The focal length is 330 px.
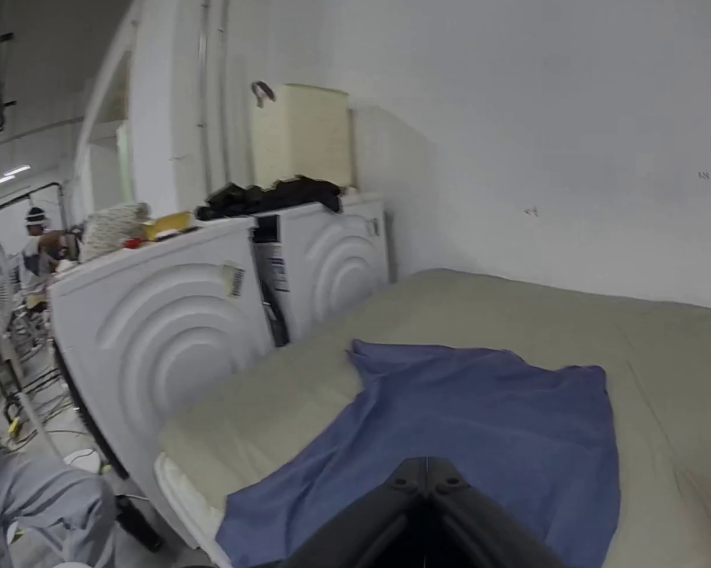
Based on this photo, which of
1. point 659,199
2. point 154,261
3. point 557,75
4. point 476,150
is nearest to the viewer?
point 154,261

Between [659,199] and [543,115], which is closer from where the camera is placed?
[659,199]

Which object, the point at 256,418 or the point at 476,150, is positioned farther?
the point at 476,150

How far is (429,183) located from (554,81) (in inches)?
25.87

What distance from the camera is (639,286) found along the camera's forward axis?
2.893ft

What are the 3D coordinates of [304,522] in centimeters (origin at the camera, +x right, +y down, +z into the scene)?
(-8.2, 30.3, 35.7)

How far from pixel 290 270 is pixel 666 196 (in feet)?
4.159

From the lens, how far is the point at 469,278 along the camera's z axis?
3.891 feet

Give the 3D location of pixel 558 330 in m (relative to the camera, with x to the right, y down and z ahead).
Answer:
(0.502, 0.109, 0.713)

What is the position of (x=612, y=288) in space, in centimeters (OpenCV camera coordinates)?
(92.1, -0.7, 95.3)

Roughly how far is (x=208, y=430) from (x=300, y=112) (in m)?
1.144

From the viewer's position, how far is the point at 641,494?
25.3 centimetres

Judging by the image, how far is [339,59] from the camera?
143.7 cm

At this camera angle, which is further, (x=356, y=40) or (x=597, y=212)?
(x=356, y=40)

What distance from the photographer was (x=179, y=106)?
1425 mm

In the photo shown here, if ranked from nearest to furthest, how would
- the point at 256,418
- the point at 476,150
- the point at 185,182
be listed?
the point at 256,418 → the point at 476,150 → the point at 185,182

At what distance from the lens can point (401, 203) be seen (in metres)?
1.456

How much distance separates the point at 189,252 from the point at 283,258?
0.296 m

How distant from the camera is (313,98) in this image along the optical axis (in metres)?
1.244

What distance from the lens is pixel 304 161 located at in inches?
50.06

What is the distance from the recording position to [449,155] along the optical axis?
1.249 meters

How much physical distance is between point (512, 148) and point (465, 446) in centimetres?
107.6

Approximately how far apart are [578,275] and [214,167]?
1.766 m
